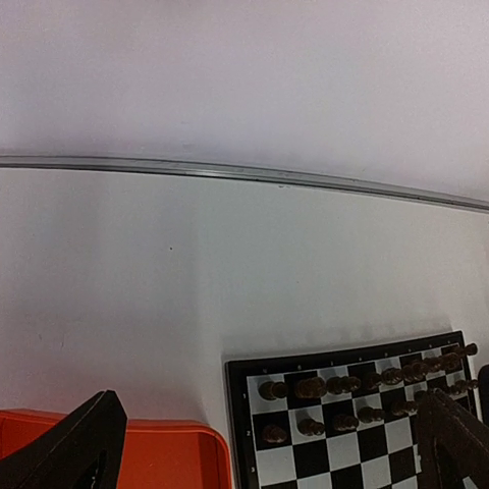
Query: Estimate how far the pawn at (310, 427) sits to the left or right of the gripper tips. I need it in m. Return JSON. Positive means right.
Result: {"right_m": 0.033}
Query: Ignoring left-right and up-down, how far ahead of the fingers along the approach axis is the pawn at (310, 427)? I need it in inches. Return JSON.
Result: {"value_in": 4.0}
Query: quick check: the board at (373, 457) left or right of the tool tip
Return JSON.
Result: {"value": "right"}
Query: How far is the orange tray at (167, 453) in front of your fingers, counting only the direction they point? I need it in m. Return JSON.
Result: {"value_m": 0.076}
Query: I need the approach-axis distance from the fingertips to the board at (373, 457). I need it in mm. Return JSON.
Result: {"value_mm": 94}
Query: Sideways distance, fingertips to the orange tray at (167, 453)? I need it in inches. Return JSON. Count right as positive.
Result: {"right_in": -3.2}
